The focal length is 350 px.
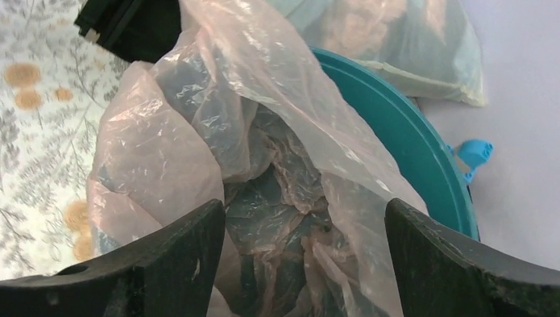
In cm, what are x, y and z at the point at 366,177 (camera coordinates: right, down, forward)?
(4.8, 1.1, 19.2)

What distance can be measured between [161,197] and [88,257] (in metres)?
0.28

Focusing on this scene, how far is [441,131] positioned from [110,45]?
22.48 inches

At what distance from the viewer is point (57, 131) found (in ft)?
1.53

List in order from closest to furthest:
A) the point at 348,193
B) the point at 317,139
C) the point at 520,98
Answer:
the point at 317,139
the point at 348,193
the point at 520,98

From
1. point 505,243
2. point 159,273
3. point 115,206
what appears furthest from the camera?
point 505,243

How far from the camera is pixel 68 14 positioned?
549 millimetres

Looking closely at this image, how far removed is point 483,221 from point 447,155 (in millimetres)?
399

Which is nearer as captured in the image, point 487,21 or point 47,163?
point 47,163

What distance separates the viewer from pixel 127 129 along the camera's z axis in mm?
186

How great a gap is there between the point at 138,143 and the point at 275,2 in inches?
10.73

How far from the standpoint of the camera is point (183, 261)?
3.99 inches

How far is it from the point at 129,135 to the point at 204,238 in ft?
0.30

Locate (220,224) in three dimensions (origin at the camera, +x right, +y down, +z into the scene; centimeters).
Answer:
(-2.4, 2.7, 14.2)

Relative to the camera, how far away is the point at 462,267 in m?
0.07

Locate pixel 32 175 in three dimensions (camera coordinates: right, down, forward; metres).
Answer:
(-0.294, 0.020, 0.434)

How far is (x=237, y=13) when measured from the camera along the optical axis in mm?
202

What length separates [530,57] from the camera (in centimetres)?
46.8

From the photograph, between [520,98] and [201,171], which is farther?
[520,98]

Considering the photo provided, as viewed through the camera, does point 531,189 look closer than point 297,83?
No

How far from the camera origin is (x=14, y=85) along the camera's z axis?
47.7cm

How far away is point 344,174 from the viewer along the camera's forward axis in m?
0.20

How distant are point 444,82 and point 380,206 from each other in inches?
15.52
